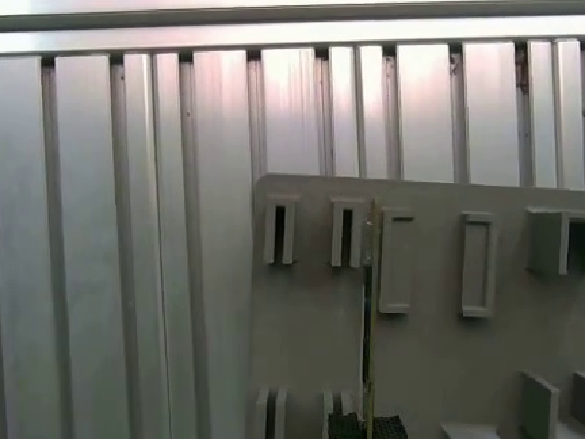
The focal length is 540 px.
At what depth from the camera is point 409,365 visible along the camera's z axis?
30.5 centimetres

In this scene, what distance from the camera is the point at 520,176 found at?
0.313 metres

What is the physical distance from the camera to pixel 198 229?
32.0 cm

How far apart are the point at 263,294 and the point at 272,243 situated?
36 millimetres

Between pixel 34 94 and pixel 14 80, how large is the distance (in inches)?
0.55

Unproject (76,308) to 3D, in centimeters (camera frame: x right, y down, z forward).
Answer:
(-12.5, 5.2, 31.9)

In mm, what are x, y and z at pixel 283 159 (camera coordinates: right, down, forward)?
(-5, -35, 316)

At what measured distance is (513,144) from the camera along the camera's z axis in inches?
12.22

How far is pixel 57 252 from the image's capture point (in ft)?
1.058

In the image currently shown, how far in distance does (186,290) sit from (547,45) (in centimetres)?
25.8

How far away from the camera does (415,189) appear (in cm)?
30.4

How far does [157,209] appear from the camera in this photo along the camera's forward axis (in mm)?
320

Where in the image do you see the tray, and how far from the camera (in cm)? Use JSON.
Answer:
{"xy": [440, 348], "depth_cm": 30.4}

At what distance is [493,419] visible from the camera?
0.996ft

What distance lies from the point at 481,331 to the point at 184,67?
0.233 m
